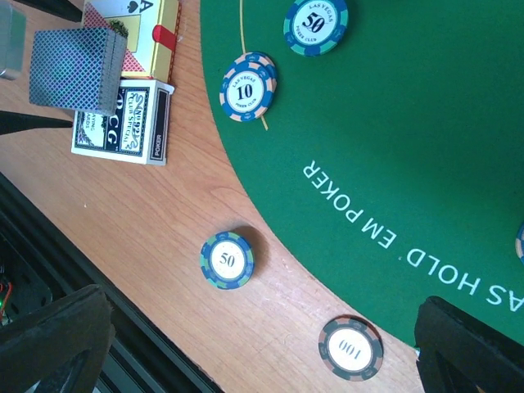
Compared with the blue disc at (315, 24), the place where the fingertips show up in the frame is lower.
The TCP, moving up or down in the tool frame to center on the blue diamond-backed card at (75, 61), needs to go 5.9 centimeters up.
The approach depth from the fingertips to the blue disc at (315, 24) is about 14.9 centimeters.
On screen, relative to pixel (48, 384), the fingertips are higher.
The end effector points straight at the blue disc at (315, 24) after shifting 2.9 centimeters to the right and 8.2 centimeters up.
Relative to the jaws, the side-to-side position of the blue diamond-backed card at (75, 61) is 15.2 centimeters to the left.
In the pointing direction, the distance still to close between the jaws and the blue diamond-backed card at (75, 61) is 19.8 centimeters.
